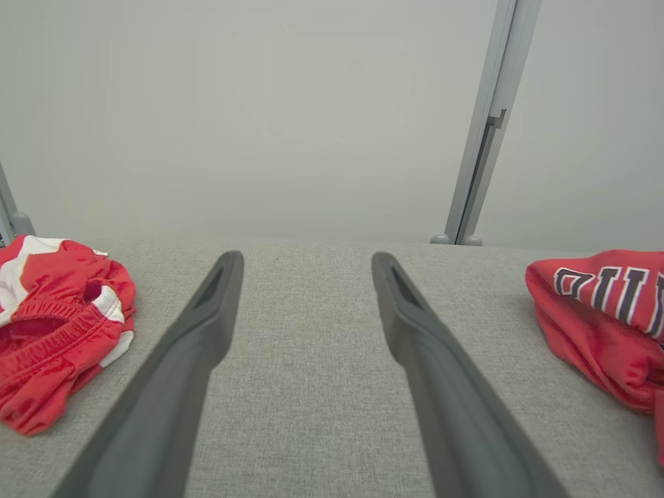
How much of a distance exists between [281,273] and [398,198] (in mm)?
411

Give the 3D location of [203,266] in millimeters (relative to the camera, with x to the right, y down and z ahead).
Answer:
(-136, 19, 354)

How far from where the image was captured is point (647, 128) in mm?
621

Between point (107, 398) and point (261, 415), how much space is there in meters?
0.102

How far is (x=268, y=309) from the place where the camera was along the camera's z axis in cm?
29.5

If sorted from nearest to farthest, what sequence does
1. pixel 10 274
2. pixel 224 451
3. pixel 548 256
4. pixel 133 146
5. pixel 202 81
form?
pixel 224 451, pixel 10 274, pixel 548 256, pixel 202 81, pixel 133 146

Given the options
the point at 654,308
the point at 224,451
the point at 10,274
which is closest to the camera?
the point at 224,451

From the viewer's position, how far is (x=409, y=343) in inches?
3.00

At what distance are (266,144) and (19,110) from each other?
487mm

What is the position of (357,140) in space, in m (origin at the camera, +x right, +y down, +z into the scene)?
(0.049, -0.204, 0.635)

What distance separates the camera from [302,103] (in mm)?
603

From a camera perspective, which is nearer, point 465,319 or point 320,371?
point 320,371

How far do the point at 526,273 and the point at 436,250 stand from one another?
0.127 meters

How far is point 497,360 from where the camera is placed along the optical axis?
0.836ft

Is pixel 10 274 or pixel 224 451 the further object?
pixel 10 274

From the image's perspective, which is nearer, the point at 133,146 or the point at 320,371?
the point at 320,371

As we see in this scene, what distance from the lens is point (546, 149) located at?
643 millimetres

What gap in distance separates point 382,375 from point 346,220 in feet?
1.635

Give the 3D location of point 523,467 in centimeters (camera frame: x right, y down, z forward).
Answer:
(2.9, 3.3, 5.1)

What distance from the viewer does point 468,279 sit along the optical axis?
357 millimetres

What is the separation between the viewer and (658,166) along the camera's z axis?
656mm

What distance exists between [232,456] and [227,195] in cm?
57.2

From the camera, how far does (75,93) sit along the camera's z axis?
588 millimetres
